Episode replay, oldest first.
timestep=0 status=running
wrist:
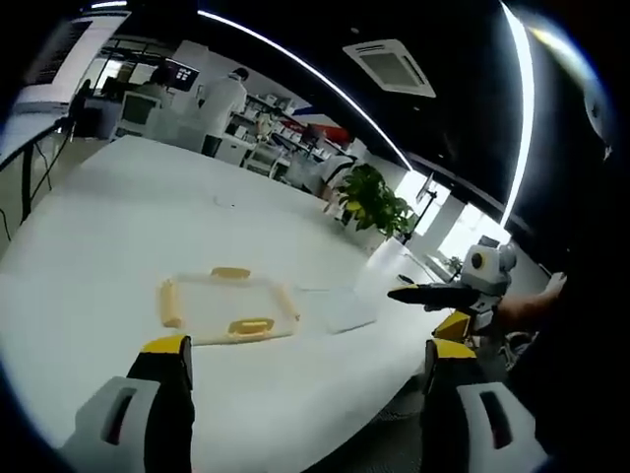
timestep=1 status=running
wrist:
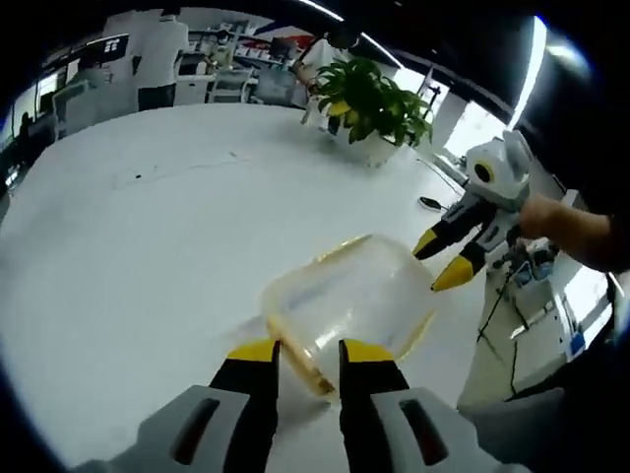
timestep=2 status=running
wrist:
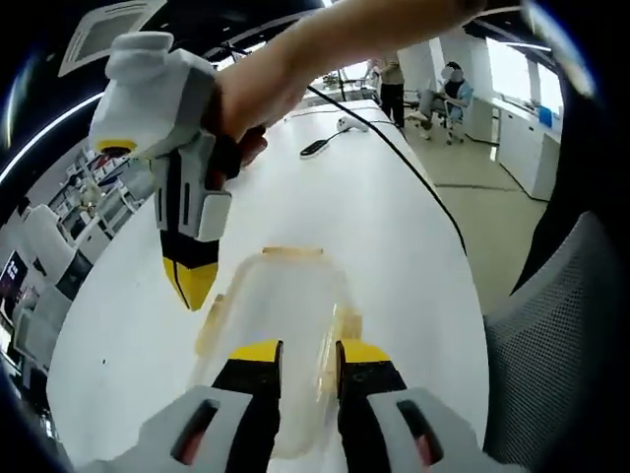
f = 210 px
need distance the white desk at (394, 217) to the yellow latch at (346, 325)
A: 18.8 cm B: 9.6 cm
A
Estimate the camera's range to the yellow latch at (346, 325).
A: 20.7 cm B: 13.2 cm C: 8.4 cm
A
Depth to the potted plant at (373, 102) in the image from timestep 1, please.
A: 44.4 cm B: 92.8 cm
A
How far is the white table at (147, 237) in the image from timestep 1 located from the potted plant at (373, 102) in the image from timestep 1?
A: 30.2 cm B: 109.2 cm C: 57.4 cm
C
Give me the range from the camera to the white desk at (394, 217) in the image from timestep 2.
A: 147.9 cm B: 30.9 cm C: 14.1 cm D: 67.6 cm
B
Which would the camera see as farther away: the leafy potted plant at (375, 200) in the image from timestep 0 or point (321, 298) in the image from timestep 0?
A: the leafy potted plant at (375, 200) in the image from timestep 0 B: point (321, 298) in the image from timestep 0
A
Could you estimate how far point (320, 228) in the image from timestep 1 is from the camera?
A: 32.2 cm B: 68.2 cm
A
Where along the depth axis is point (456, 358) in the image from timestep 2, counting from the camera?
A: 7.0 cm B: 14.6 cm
B
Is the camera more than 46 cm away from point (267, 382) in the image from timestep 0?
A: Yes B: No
B
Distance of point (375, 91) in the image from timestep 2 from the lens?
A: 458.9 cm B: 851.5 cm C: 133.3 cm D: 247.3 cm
D
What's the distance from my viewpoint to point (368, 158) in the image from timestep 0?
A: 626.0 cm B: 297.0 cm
A
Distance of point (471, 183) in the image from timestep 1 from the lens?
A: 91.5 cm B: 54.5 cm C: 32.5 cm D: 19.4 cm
D
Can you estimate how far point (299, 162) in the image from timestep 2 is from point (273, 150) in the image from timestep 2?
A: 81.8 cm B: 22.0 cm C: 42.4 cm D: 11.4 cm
B
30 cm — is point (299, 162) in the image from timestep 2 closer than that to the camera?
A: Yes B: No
B
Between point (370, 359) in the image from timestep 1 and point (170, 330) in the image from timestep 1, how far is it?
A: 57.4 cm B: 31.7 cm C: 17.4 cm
C
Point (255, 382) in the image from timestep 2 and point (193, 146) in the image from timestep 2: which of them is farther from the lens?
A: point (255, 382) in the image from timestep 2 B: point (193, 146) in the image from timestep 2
B
